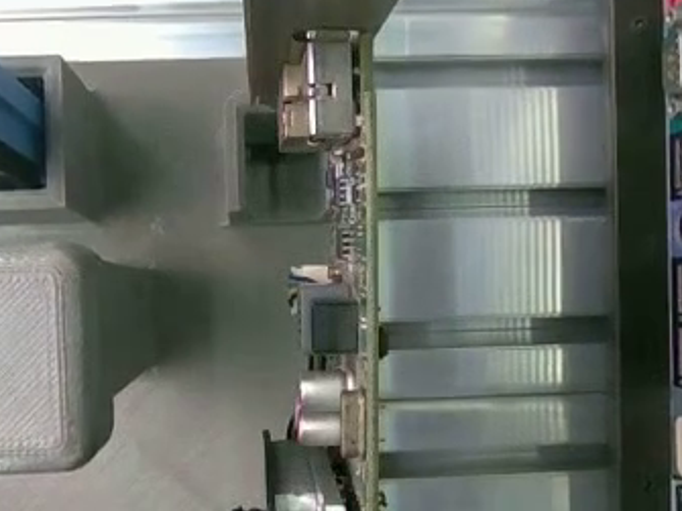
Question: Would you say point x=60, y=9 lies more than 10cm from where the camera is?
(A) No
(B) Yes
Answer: (B)

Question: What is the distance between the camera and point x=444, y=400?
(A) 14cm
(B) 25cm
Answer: (B)

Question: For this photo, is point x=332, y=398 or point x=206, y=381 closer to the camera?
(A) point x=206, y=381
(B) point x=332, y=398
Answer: (B)

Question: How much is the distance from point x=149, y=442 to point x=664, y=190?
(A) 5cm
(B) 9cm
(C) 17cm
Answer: (C)

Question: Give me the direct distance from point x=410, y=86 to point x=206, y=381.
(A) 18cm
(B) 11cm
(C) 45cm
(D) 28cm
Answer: (B)

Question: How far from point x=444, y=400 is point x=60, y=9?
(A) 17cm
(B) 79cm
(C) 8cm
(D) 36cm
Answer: (A)

